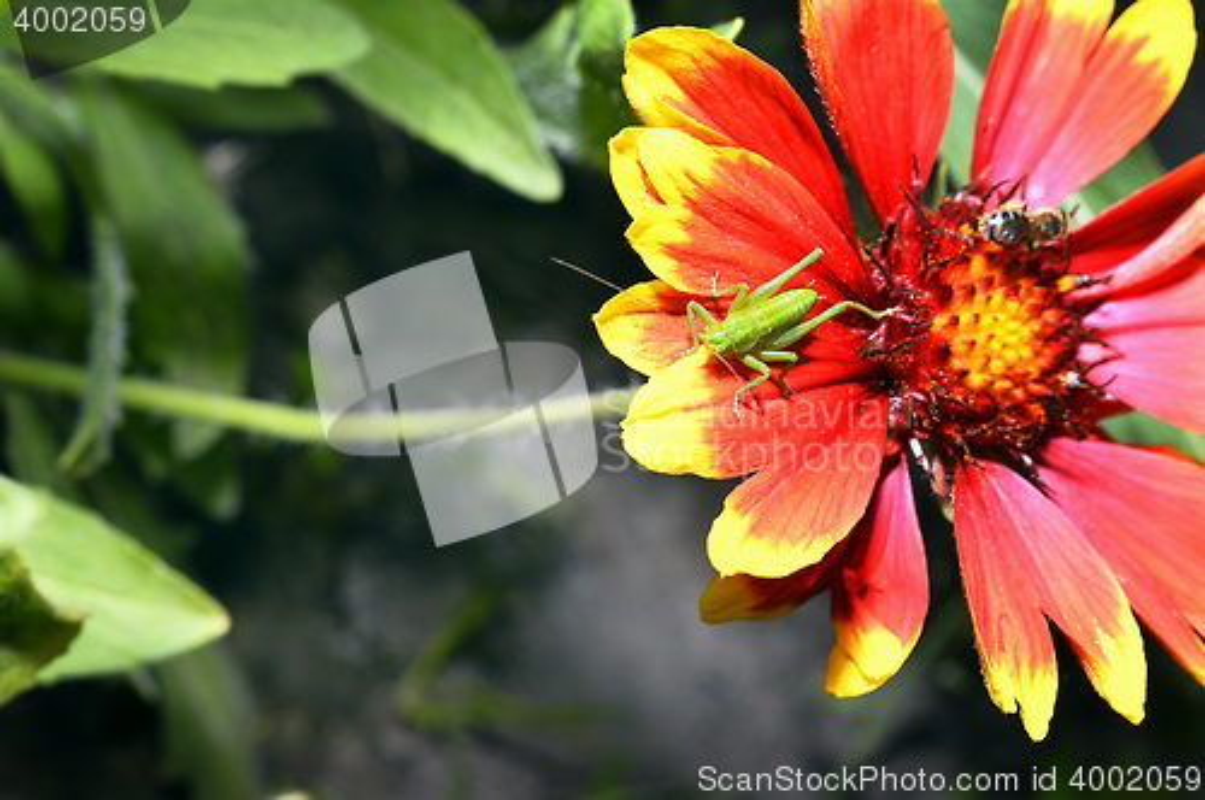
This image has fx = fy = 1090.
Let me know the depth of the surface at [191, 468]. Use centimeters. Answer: about 15.9 centimeters
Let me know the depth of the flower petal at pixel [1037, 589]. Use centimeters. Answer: about 9.6 centimeters
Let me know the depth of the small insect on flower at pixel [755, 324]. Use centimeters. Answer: about 8.6 centimeters
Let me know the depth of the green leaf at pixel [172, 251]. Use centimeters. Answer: about 15.2 centimeters
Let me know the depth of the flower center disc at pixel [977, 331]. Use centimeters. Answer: about 10.7 centimeters
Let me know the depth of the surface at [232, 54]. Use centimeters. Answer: about 11.7 centimeters
